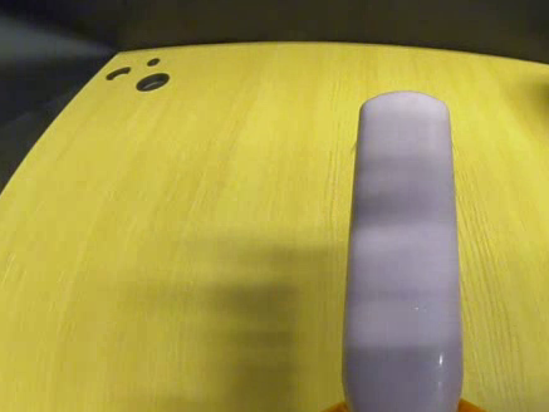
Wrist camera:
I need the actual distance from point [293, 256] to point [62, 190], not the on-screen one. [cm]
Roughly 31.4cm.
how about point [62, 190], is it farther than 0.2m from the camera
Yep.
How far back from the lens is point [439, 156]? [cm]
Point [439, 156] sits about 12.5cm away.
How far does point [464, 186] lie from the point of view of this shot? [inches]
That's 15.4in.
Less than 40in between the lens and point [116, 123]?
Yep.
